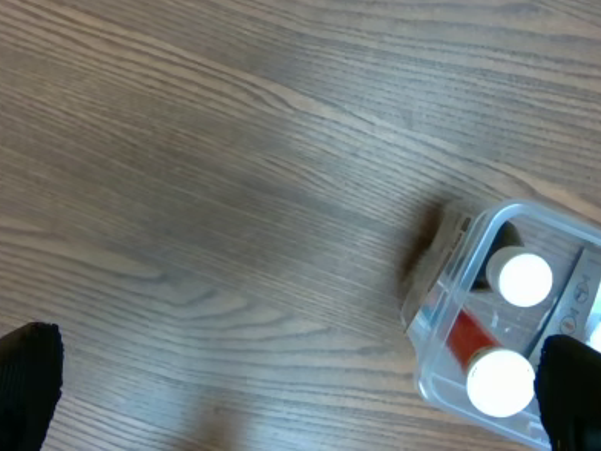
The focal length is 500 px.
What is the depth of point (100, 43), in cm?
35.9
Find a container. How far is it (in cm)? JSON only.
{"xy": [443, 284], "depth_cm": 29.8}
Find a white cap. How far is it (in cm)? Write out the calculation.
Pixel: (502, 373)
Opposite edges: (500, 348), (500, 416)
Apparent size = 416 − 348 = 68 px
Real size ≈ 3.5 cm
Distance from the camera = focal length × real size / apparent size = 500 × 3.5 / 68 = 25.7 cm
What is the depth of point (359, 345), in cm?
38.7
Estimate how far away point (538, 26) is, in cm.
36.9
